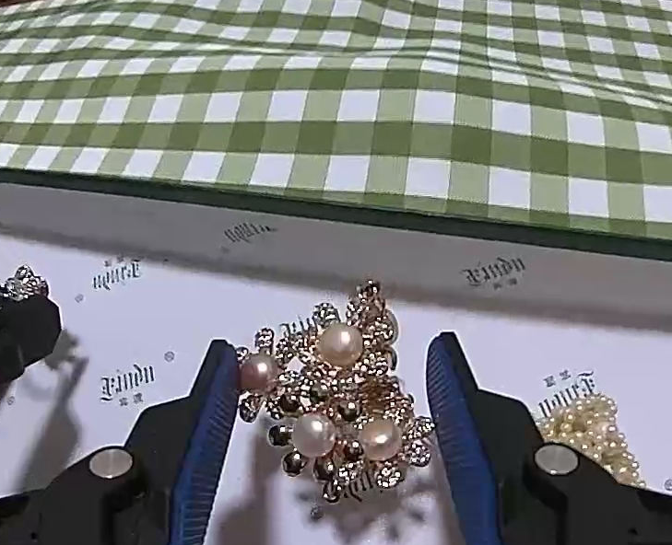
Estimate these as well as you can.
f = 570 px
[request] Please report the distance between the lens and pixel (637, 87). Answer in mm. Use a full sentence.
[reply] The scene depth at pixel (637, 87) is 235 mm.
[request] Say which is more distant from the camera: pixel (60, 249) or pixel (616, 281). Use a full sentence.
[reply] Between pixel (60, 249) and pixel (616, 281), the one lying at greater depth is pixel (60, 249).
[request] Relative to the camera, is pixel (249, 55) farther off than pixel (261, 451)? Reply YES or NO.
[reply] YES
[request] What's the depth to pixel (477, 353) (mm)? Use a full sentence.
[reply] The z-distance from the camera to pixel (477, 353) is 154 mm.
